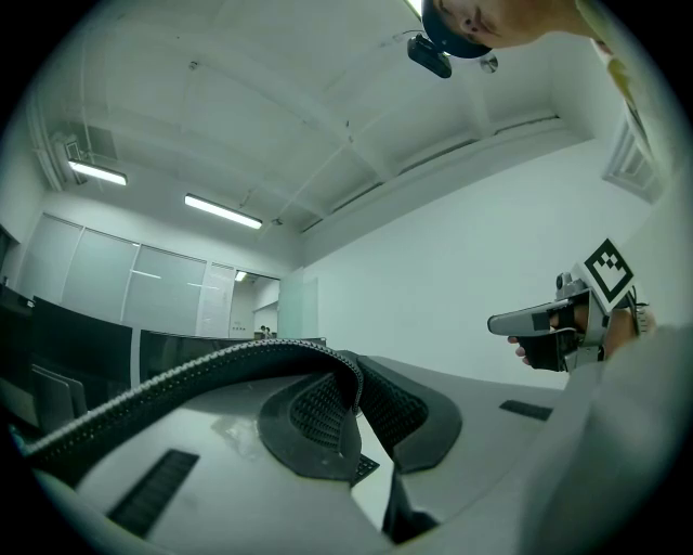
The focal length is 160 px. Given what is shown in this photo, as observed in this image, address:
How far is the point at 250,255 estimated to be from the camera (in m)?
2.784

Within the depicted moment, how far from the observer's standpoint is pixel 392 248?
6.121ft

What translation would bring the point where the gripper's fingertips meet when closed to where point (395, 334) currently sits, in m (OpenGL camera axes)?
(0.473, -0.549, -1.488)

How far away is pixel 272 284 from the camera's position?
333.5 cm

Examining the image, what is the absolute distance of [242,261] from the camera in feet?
8.642

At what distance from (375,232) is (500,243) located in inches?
56.28

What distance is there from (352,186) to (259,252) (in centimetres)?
213.8

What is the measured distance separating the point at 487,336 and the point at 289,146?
312.2 cm

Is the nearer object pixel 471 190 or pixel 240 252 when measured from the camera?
pixel 471 190

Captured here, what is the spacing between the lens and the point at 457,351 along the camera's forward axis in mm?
1161

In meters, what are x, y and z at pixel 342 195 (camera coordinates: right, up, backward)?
(-0.117, 1.532, -2.946)

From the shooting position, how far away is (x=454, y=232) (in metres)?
1.399

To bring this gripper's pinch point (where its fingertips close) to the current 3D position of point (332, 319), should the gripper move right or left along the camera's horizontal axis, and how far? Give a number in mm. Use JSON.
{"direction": "left", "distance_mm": 234}

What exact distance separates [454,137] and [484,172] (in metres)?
0.804

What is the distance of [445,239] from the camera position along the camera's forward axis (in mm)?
1448

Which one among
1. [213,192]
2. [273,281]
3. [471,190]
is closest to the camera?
[471,190]

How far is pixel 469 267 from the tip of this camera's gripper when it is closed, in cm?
155.0

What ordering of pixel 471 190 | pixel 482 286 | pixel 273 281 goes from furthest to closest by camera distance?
1. pixel 273 281
2. pixel 471 190
3. pixel 482 286

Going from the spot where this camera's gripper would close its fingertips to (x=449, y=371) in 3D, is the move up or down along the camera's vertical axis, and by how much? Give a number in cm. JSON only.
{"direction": "down", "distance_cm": 76.2}

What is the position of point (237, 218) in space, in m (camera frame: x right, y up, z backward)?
(-1.592, 0.824, -2.020)

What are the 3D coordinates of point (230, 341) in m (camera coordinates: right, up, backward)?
(-0.350, -0.196, -0.404)

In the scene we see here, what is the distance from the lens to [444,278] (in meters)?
1.385

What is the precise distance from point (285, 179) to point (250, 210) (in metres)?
0.990

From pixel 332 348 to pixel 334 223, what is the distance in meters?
2.265

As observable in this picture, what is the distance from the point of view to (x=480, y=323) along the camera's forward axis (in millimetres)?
1092

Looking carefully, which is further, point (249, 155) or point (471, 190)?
point (249, 155)
